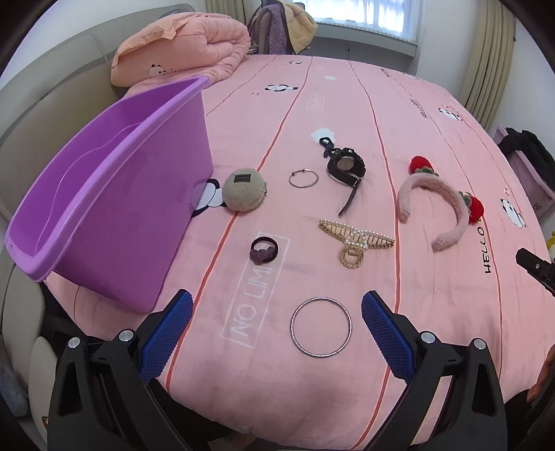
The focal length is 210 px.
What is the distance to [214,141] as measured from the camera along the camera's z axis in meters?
0.462

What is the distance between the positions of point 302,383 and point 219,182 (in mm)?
340

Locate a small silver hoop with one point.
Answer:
(304, 179)

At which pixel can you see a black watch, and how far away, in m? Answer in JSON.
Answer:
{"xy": [345, 167], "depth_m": 0.364}

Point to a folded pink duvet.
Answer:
[184,49]

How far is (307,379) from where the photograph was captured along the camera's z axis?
19.0cm

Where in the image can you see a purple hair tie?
[264, 250]

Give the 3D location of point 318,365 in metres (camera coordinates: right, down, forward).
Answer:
(0.045, 0.147, 0.198)

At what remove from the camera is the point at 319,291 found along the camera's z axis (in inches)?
9.85

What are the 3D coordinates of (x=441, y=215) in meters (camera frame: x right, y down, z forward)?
(0.299, -0.031, 0.305)

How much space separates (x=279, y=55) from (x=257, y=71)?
564 millimetres

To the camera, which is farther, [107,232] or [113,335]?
[113,335]

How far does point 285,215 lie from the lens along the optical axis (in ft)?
1.048

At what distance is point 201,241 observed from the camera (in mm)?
297

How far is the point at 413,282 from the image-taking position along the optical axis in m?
0.245

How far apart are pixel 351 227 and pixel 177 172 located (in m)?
0.246

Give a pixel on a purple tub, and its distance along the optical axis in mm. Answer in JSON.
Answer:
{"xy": [104, 187], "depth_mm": 123}

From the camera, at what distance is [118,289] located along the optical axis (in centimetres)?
16.8

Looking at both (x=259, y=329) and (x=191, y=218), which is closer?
(x=259, y=329)

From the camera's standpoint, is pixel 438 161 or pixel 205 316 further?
pixel 438 161

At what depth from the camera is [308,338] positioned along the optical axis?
0.714 feet

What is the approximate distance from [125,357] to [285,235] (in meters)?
0.260

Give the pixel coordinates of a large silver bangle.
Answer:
[321, 327]
